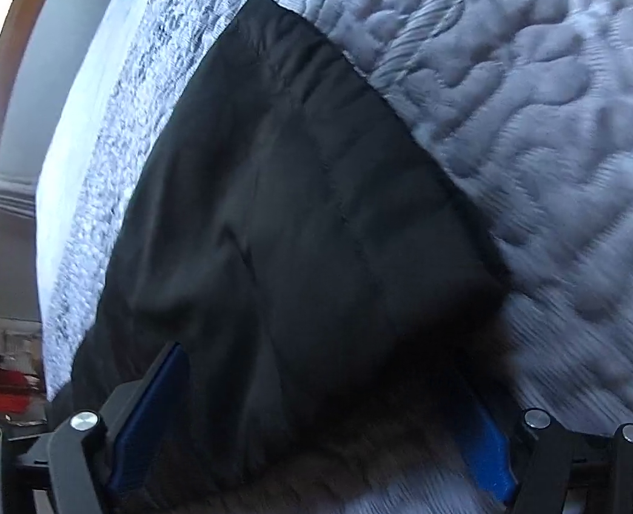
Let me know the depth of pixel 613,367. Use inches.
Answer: roughly 2.8in
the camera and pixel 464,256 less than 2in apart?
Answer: no
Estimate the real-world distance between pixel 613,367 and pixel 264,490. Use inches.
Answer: roughly 6.8in
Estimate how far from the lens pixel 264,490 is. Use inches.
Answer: roughly 6.7in
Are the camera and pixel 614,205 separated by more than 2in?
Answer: yes
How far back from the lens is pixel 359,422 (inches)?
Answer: roughly 5.3in
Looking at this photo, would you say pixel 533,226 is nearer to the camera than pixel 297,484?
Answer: yes
